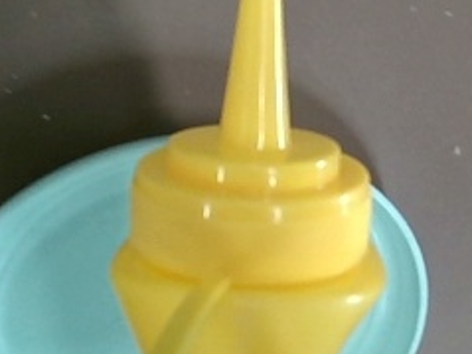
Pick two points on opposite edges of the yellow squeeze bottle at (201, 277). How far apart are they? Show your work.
Physical size ≈ 4.1 cm
Endpoints: (122, 245), (347, 338)
Apparent size = √((347 - 122)² + (338 - 245)²) = 243 px
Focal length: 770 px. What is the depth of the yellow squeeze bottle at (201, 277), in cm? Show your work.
Depth = focal length · physical size / apparent size = 770 · 4.1 / 243 = 13.0 cm
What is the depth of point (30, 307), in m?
0.290
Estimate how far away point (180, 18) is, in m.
0.256
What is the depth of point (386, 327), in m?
0.339
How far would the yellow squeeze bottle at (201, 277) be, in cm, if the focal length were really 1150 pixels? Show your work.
Depth = focal length · physical size / apparent size = 1150 · 4.1 / 243 = 19.4 cm
